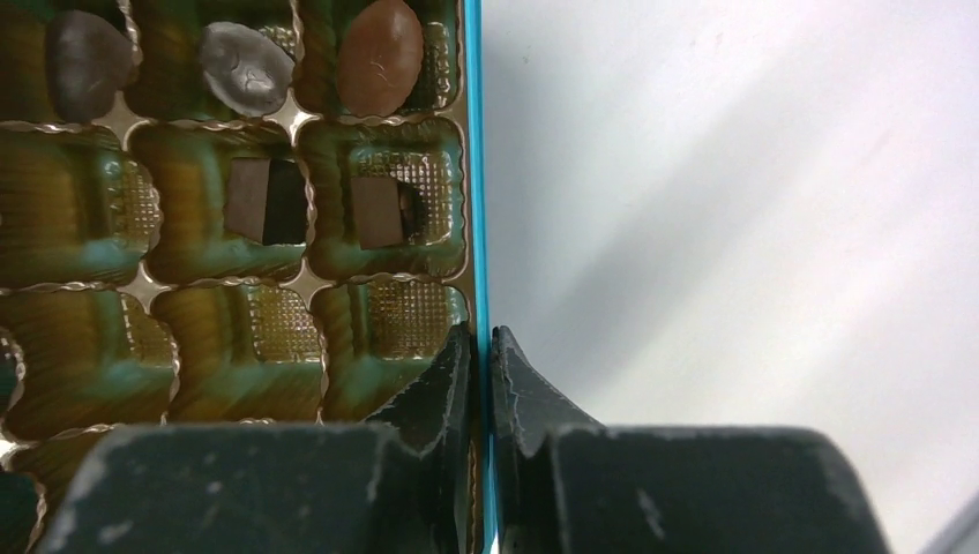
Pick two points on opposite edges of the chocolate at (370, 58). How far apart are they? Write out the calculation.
Actual size ≈ 2.6 cm
Edges: (338, 58), (421, 58)
Size in the image = 421 - 338 = 83 px
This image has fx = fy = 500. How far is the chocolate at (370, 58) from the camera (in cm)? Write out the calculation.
Depth = focal length * actual size / size in the image = 500 * 2.6 / 83 = 15.7 cm
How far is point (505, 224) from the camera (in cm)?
19.8
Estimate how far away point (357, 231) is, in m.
0.175
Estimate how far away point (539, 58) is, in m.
0.191
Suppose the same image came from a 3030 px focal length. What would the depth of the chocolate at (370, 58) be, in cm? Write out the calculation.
Depth = focal length * actual size / size in the image = 3030 * 2.6 / 83 = 94.9 cm
